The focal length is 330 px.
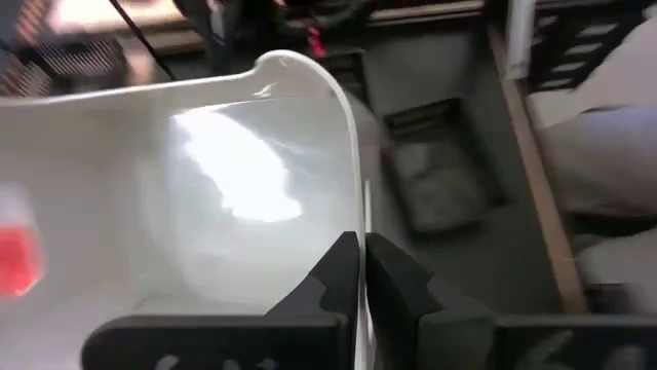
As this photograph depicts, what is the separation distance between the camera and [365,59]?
465 mm

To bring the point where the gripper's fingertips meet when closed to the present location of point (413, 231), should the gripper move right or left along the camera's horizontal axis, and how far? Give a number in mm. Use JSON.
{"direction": "right", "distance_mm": 91}

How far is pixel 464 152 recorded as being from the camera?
0.44 meters

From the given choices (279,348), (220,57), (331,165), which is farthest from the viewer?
(220,57)

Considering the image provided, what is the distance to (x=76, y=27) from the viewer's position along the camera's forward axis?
575 mm

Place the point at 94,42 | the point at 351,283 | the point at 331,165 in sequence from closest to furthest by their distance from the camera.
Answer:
the point at 351,283 → the point at 331,165 → the point at 94,42

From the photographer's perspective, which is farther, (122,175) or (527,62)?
(527,62)

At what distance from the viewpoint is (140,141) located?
200 mm

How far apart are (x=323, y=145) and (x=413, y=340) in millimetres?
127

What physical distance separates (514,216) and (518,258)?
0.05m

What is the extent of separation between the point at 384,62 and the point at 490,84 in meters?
0.16

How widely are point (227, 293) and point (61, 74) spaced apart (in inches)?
19.42

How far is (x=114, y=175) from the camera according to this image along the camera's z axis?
20.5 centimetres

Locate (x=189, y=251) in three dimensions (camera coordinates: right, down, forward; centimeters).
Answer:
(-8.6, 3.8, 20.1)

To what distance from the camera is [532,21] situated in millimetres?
444

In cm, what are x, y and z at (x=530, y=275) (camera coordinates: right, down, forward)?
(23.1, 10.2, 38.3)

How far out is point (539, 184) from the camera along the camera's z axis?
418 millimetres

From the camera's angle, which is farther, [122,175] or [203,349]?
[122,175]

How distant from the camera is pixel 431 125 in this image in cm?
44.6

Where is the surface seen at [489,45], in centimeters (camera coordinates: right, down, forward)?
(23.9, -21.5, 49.9)

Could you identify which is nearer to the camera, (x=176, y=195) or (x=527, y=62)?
(x=176, y=195)

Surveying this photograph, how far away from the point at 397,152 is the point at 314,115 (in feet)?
0.97

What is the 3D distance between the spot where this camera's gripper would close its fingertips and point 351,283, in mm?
40

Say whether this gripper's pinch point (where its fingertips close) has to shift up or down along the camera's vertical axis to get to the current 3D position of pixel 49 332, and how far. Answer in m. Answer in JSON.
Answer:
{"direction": "down", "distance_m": 0.056}

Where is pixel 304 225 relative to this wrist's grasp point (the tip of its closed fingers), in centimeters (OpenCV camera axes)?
(-2.5, 0.1, 7.3)

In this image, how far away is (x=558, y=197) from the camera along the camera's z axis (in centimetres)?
41.1

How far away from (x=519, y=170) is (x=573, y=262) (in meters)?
0.12
